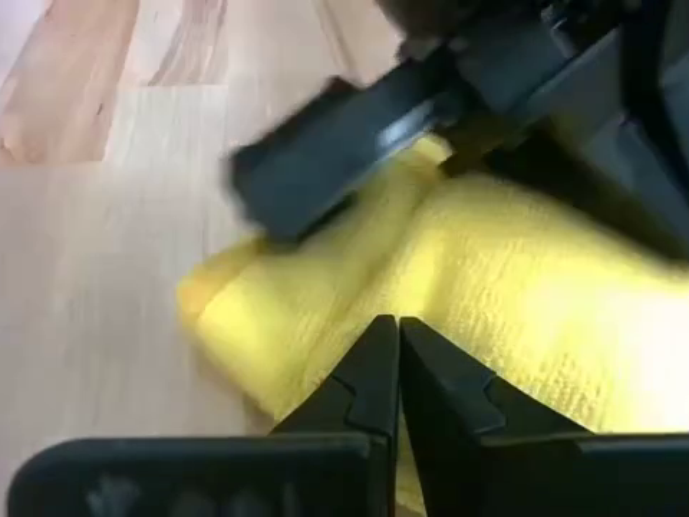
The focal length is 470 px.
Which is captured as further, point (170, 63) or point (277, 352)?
point (170, 63)

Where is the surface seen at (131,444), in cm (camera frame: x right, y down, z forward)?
(-1.6, 1.4, 3.5)

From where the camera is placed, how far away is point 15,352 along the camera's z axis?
0.114m

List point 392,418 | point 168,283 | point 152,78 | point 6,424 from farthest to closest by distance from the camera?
point 152,78 > point 168,283 > point 6,424 > point 392,418

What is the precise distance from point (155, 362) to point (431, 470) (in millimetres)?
71

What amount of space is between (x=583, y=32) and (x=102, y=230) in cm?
13.6

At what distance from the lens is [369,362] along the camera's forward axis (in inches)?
3.09

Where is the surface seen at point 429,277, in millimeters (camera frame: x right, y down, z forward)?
(22, 5, 118)

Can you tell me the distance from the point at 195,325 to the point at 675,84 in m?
0.126

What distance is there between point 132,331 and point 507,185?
112mm

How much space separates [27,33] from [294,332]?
19.9 cm

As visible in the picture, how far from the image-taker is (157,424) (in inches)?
4.12

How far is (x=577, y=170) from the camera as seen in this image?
0.411 feet

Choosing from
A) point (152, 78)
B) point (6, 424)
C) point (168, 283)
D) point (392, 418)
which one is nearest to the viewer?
point (392, 418)

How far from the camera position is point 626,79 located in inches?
3.99

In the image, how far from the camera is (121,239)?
13.8cm

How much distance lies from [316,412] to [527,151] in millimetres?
104

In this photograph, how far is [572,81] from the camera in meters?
0.099

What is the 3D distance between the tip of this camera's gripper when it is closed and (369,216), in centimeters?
4.1

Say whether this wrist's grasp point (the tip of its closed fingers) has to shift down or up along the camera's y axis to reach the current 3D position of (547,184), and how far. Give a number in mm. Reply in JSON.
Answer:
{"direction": "up", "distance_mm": 40}

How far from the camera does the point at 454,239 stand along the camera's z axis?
126mm

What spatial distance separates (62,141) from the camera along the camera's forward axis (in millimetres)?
165

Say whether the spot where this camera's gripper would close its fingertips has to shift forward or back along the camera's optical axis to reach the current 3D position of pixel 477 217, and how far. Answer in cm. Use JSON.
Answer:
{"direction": "forward", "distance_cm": 2.2}

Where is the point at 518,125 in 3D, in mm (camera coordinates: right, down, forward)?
(41, -31, 108)

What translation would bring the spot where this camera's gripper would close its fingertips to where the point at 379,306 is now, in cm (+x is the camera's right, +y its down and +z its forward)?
(-0.6, -0.6, 0.6)

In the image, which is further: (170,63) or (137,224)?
(170,63)

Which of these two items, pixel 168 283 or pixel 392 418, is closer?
pixel 392 418
